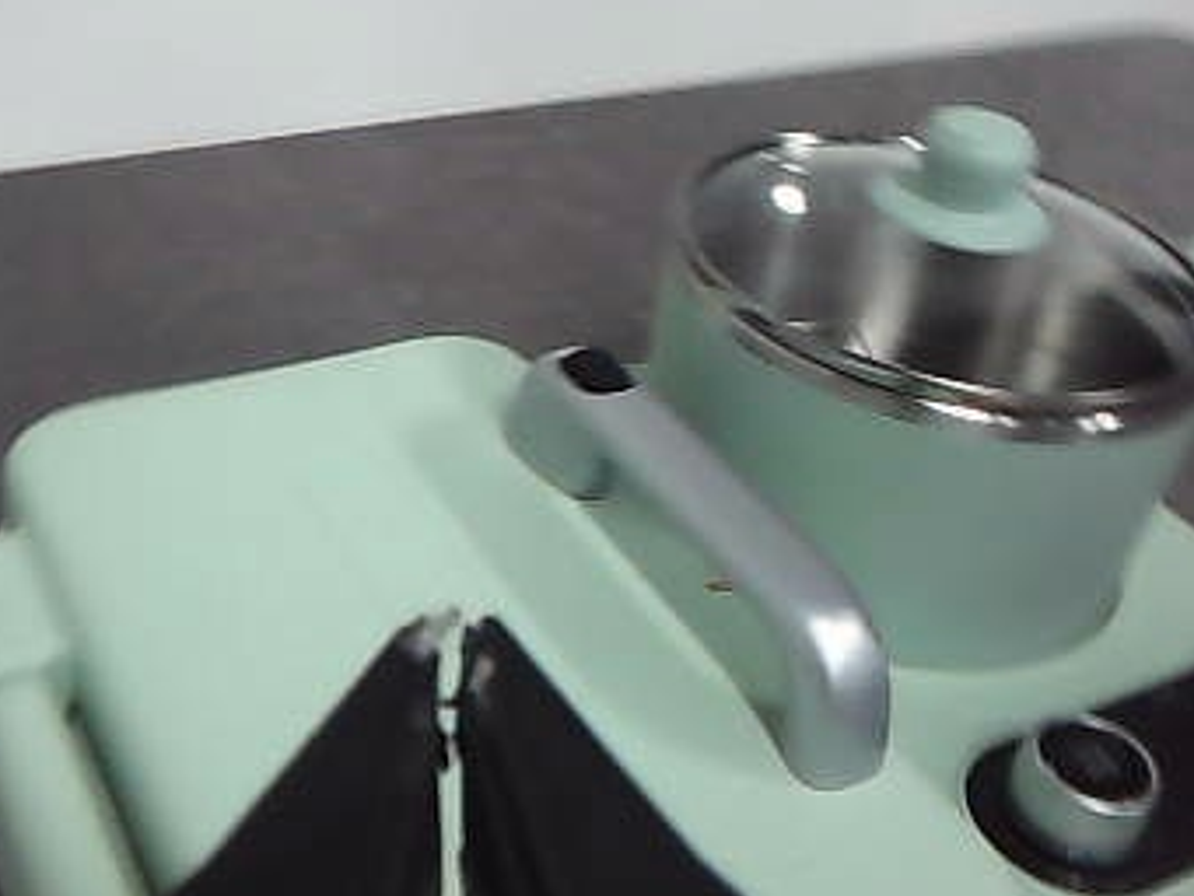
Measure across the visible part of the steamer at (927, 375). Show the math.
True span ~ 14.9 cm
Edge pixels: (673, 246), (1163, 496)
Span in pixels = sqrt((1163 - 673)**2 + (496 - 246)**2) = 550 px
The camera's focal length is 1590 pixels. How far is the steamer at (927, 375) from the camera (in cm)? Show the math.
Distance = focal length * true span / span in pixels = 1590 * 14.9 / 550 = 43.1 cm
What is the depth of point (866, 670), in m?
0.353
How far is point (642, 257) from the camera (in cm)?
75.4
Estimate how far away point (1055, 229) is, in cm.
50.3
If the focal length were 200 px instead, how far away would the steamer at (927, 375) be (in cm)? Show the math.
Distance = focal length * true span / span in pixels = 200 * 14.9 / 550 = 5.4 cm
